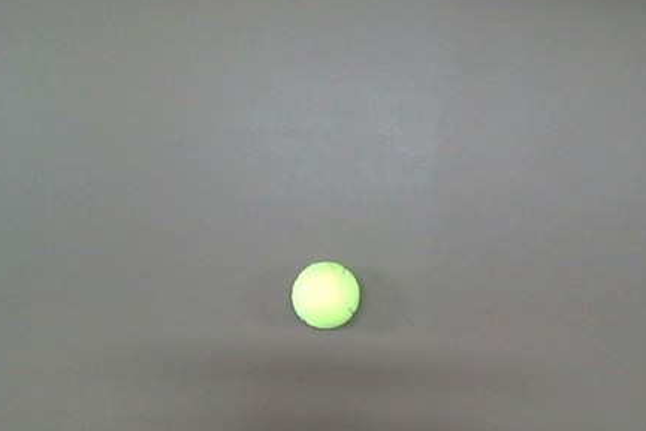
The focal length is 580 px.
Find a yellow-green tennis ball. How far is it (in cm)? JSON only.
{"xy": [325, 288], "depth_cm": 55.5}
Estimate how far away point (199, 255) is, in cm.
60.1
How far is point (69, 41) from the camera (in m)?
0.582
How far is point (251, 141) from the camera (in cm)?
59.2
